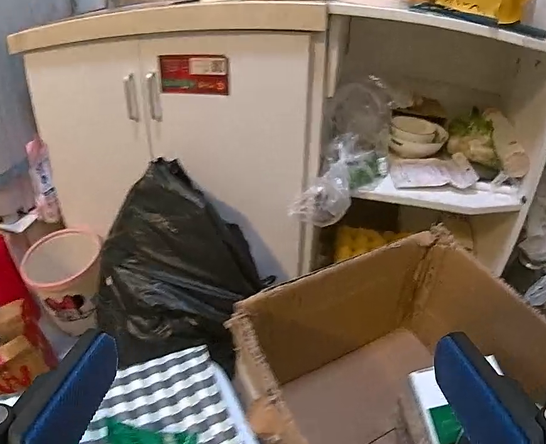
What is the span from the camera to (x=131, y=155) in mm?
818

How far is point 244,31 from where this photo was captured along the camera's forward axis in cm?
61.3

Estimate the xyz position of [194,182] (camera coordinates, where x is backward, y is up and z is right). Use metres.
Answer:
(-0.819, 0.084, -0.169)

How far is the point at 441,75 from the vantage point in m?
0.93

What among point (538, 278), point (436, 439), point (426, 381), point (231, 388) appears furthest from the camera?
point (538, 278)

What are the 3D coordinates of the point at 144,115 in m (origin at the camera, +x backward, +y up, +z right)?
(-0.753, 0.221, -0.266)

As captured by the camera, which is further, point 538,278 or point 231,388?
point 538,278

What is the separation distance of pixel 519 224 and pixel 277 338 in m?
0.71

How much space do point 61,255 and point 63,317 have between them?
0.588 ft

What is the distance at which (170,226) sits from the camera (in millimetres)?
741

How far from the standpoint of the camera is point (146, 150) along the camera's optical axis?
31.54 inches

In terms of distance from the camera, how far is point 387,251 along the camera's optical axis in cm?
34.0

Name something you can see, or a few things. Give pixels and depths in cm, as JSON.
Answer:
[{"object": "box", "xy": [353, 302], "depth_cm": 35.9}]

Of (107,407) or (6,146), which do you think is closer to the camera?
(107,407)

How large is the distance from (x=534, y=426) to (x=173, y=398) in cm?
32.1

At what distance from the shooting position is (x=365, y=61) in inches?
37.94

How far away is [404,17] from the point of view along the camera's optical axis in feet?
1.80

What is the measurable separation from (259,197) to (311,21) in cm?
37.3
